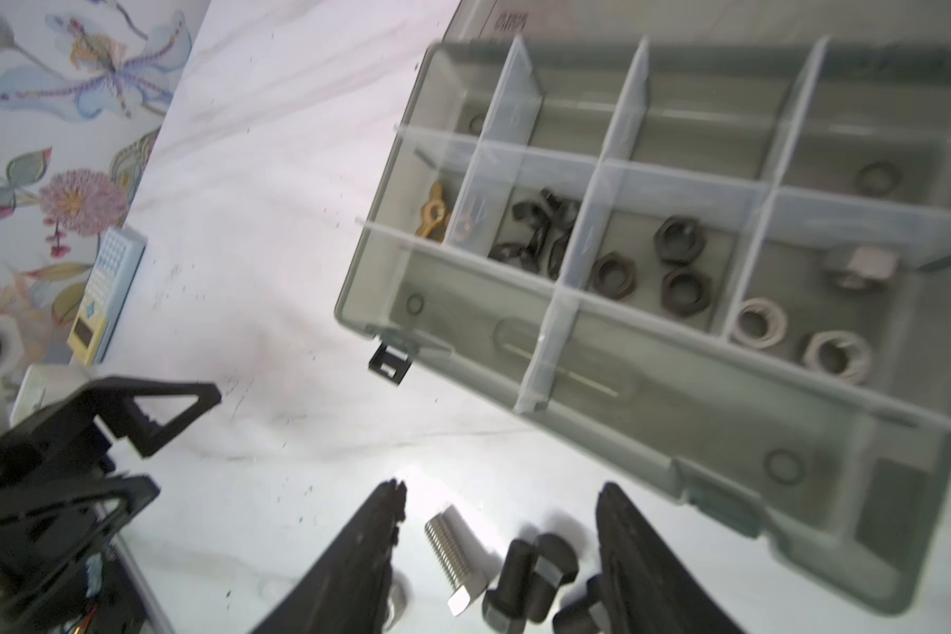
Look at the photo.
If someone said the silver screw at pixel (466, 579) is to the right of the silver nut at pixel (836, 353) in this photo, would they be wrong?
yes

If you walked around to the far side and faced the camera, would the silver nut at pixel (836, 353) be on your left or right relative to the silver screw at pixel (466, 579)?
left

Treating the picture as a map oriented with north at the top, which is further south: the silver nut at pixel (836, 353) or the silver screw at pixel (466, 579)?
the silver screw

